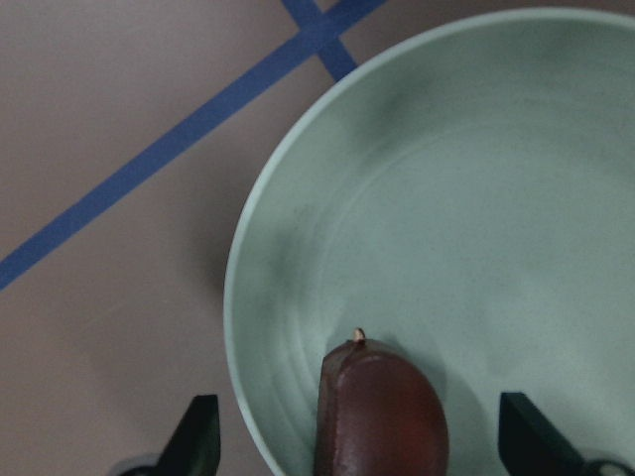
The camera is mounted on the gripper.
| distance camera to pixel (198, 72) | 6.8in |
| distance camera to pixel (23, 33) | 7.0in |
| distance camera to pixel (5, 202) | 7.4in |
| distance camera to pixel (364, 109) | 6.0in |
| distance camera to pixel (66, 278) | 7.5in |
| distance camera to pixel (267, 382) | 6.6in |
